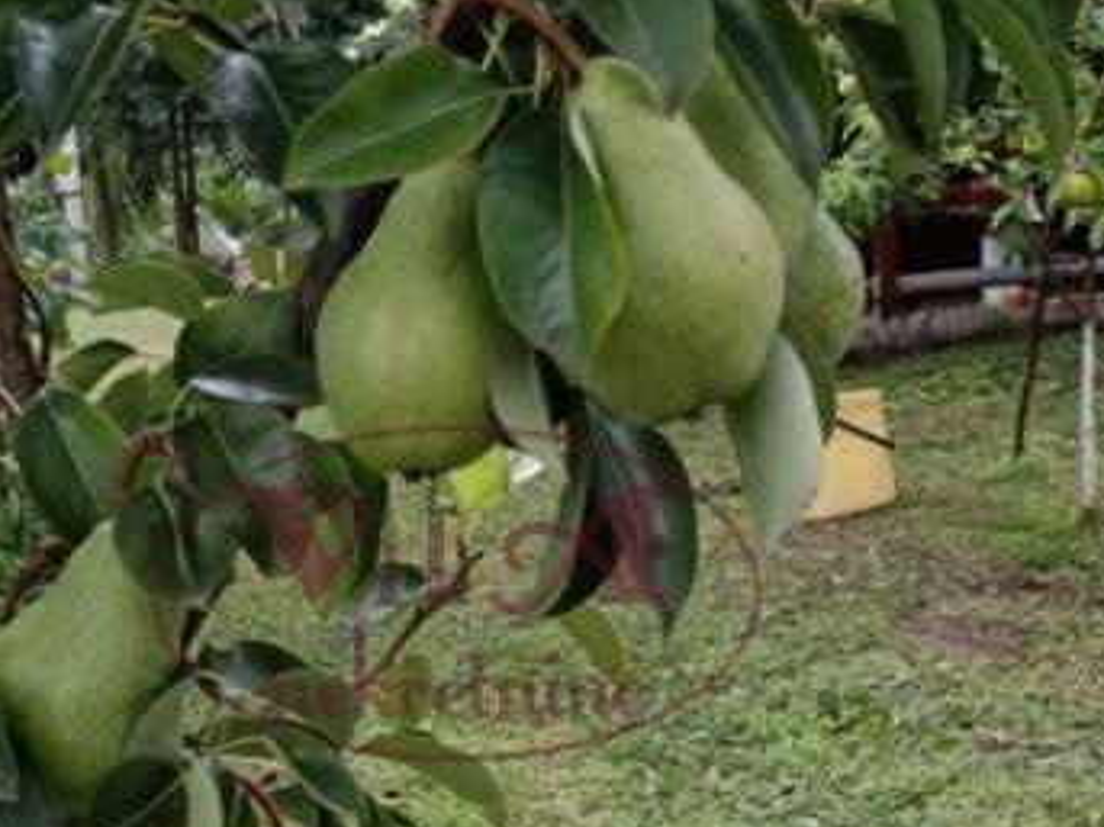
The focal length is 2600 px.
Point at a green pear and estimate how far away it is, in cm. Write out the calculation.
Pixel: (674, 259)
Edge pixels: (629, 62), (703, 403)
Size in the image = √((703 − 629)² + (403 − 62)²) = 349 px
Physical size ≈ 10.2 cm
Distance from the camera = focal length × physical size ÷ size in the image = 2600 × 10.2 ÷ 349 = 76.0 cm
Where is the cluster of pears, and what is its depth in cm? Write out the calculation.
Pixel: (671, 297)
Edge pixels: (323, 374), (812, 207)
Size in the image = √((812 − 323)² + (374 − 207)²) = 517 px
Physical size ≈ 15.6 cm
Distance from the camera = focal length × physical size ÷ size in the image = 2600 × 15.6 ÷ 517 = 78.5 cm
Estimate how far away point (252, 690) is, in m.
0.972
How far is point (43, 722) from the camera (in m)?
0.943
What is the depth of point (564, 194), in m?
0.746
